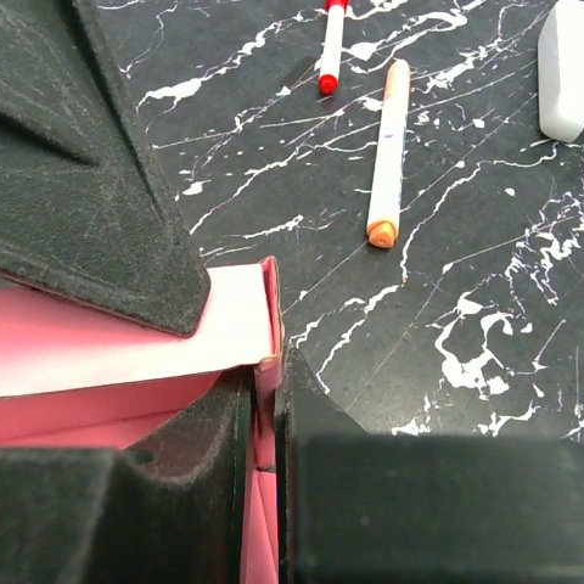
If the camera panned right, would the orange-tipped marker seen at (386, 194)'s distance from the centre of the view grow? no
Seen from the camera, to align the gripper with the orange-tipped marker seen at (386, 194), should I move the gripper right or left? right
